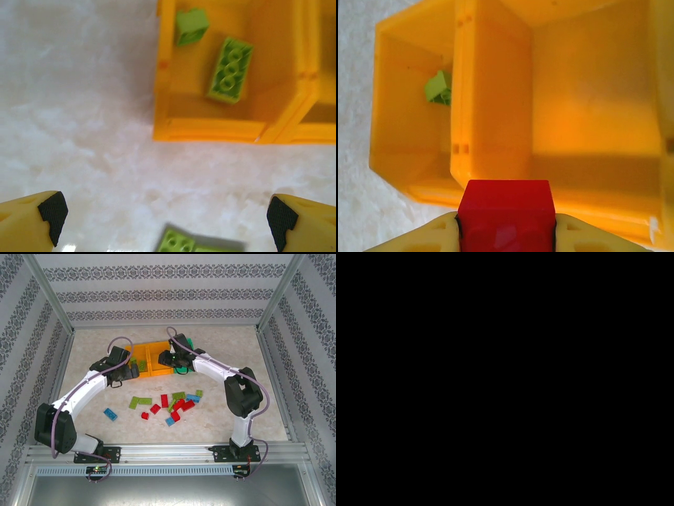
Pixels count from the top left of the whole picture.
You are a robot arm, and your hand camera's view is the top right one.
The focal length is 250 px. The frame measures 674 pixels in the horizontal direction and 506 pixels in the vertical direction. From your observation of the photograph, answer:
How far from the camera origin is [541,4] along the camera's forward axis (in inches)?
7.68

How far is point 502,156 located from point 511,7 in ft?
0.380

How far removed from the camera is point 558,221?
0.263 ft

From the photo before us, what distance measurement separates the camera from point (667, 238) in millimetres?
116

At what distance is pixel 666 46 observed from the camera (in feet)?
0.336

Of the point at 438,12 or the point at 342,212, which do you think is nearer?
the point at 438,12

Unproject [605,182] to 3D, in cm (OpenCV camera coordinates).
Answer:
(7.4, 4.2, 18.1)

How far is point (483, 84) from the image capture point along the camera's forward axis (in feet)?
0.552

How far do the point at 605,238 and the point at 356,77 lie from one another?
0.483 meters

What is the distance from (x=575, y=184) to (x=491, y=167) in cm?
7.3

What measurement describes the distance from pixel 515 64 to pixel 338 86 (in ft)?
1.422

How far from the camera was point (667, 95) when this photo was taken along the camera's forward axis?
10.0cm

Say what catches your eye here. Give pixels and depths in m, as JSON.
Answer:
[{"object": "red lego", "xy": [506, 230], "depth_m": 0.075}]

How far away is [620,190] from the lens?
17.5 cm

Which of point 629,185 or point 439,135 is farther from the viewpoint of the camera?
point 439,135

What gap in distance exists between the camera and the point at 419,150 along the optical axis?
262 mm

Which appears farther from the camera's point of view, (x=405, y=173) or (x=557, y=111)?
(x=405, y=173)

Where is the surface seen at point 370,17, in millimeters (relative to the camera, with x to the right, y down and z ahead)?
(-230, -183, 424)
